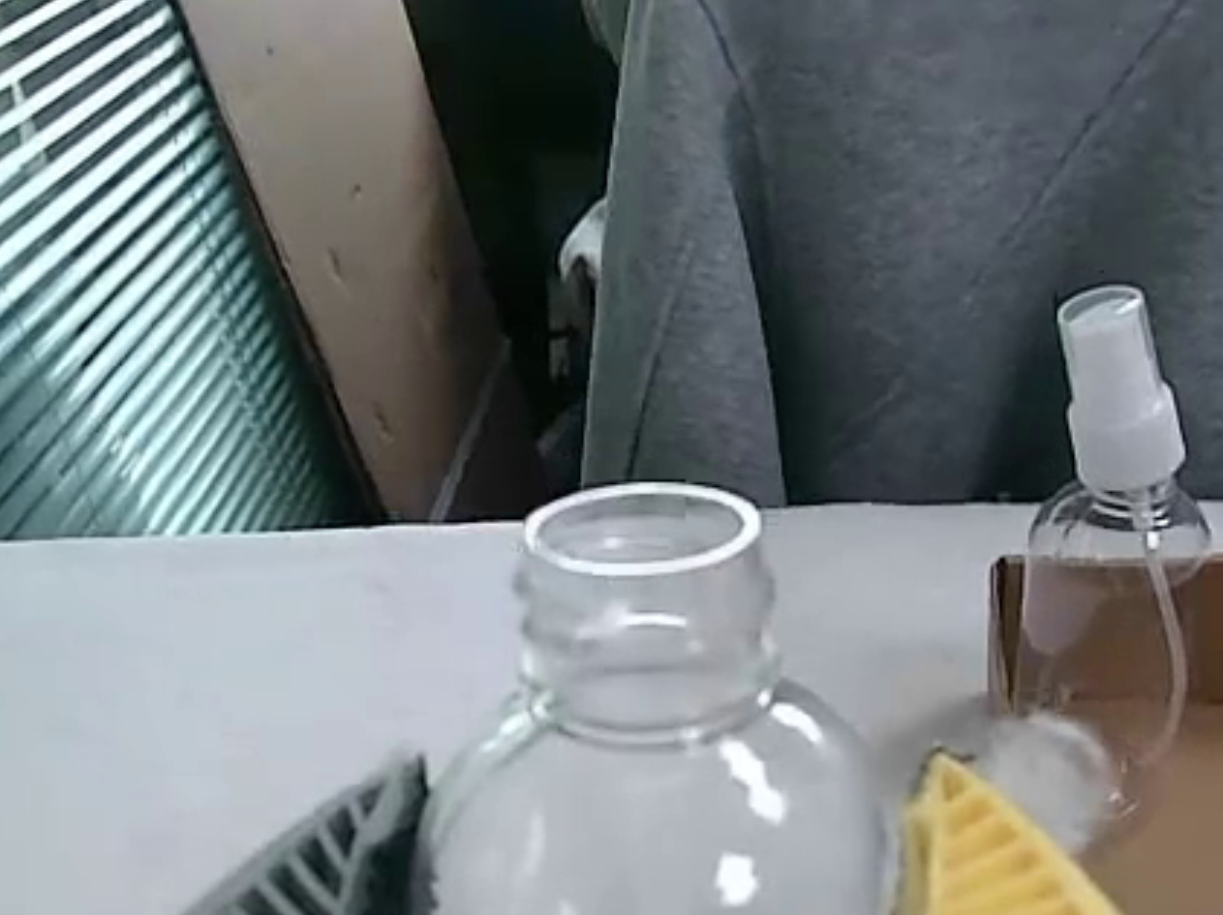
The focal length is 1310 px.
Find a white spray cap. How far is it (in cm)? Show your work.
Pixel: (1122, 413)
Opposite edges: (1097, 288), (1137, 490)
Apparent span = √((1137 - 1097)² + (490 - 288)²) = 206 px
Real span ≈ 4.7 cm
Distance from the camera = focal length × real span / apparent span = 1310 × 4.7 / 206 = 29.9 cm
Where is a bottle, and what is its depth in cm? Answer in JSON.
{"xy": [1116, 538], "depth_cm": 30.6}
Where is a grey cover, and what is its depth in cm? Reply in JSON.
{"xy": [942, 100], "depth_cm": 47.1}
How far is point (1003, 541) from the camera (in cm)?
48.2
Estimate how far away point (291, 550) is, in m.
0.536
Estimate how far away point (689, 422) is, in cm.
55.2
